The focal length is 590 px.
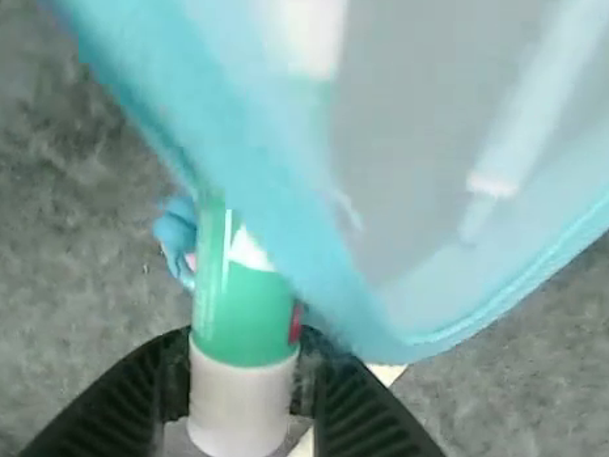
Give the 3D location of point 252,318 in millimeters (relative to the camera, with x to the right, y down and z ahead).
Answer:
(-10, 17, 107)

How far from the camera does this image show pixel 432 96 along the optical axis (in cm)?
17.6

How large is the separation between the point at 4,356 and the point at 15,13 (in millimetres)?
124

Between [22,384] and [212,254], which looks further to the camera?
[22,384]

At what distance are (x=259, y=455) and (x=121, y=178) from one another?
4.02 inches

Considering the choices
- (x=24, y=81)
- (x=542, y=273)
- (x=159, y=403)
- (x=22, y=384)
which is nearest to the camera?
(x=159, y=403)

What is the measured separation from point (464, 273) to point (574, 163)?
47 mm

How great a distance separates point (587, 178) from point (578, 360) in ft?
0.237

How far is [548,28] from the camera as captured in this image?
0.553 feet

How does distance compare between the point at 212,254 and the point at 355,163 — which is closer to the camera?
the point at 212,254

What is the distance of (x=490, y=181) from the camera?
18.8 centimetres

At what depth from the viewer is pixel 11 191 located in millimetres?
187

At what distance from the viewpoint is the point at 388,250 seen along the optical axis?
0.196 m

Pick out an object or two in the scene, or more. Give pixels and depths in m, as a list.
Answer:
- green stick (241, 307): 0.106 m

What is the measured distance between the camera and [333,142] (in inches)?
6.88

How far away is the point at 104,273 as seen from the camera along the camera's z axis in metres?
0.201

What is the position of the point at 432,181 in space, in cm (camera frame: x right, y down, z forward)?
(4.0, -1.5, 18.7)

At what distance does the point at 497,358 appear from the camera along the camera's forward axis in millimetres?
218
